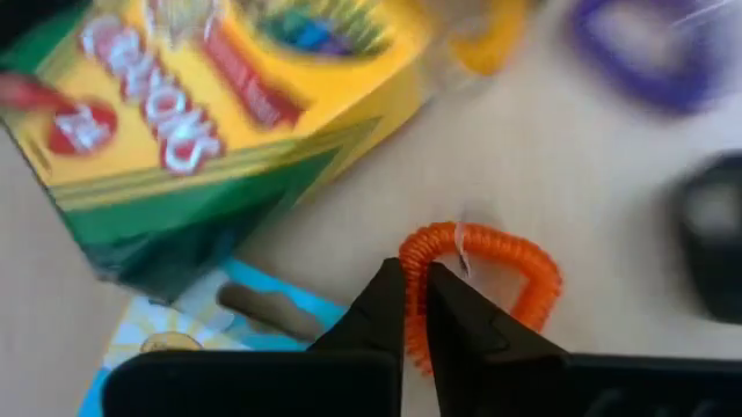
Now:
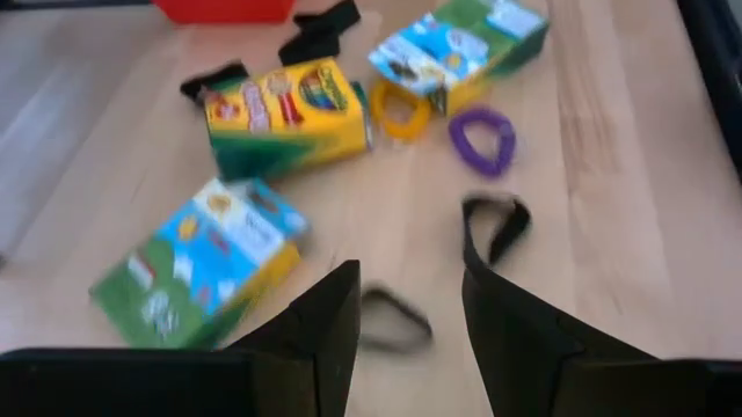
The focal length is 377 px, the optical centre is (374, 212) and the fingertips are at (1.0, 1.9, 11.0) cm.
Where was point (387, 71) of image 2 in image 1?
out of view
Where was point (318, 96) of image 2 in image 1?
[303, 32]
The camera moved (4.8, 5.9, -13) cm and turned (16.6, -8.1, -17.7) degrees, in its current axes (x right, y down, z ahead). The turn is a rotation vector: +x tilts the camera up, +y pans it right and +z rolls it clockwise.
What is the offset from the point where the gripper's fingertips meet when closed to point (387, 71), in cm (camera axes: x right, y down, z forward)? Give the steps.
Same point in image 1: out of view, so can't triangulate
Depth ~ 25.3 cm
Right of the camera = (x - centre x) * depth / focal length = (387 - 374) * 25.3 / 377 = 0.9 cm
Down from the camera = (y - centre y) * depth / focal length = (71 - 212) * 25.3 / 377 = -9.5 cm
Offset = (right, down, depth) - fingertips = (0.9, -9.5, 25.3) - (1.0, 1.9, 11.0) = (-0.1, -11.4, 14.3) cm
Is that point where the fingertips would close? no
